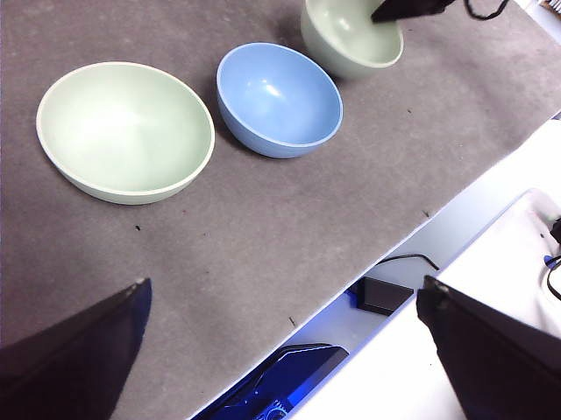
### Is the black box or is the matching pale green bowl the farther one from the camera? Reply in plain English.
Comparing the black box with the matching pale green bowl, the object at greater depth is the black box.

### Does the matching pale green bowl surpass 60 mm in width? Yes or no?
yes

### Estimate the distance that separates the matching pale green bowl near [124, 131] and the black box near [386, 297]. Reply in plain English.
As the crow flies, the matching pale green bowl to the black box is 1115 mm.

